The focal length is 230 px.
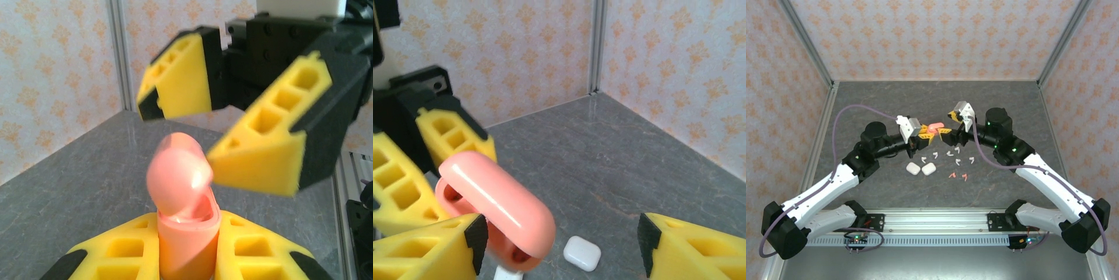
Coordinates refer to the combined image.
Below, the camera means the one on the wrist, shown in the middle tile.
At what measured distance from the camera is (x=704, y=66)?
0.538 meters

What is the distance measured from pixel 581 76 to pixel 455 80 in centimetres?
45.6

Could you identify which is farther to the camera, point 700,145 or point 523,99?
point 523,99

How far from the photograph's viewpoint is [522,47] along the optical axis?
706mm

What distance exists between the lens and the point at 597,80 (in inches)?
35.42

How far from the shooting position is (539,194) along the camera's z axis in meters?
0.497

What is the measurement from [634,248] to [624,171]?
187mm

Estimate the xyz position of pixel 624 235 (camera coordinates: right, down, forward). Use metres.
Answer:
(0.116, 0.181, 0.418)

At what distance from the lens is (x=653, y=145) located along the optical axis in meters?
0.617

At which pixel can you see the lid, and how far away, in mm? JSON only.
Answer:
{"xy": [498, 198], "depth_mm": 94}

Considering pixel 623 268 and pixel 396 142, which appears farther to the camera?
pixel 623 268

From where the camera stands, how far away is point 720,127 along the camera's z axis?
0.548 meters

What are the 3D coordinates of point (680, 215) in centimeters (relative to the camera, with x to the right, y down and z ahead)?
(23.6, 15.4, 44.9)

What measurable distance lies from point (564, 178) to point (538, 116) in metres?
0.275

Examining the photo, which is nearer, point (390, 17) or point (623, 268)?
point (390, 17)

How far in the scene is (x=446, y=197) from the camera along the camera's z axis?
103 millimetres

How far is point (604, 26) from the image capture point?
0.783 m

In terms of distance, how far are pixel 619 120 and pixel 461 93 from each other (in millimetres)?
492
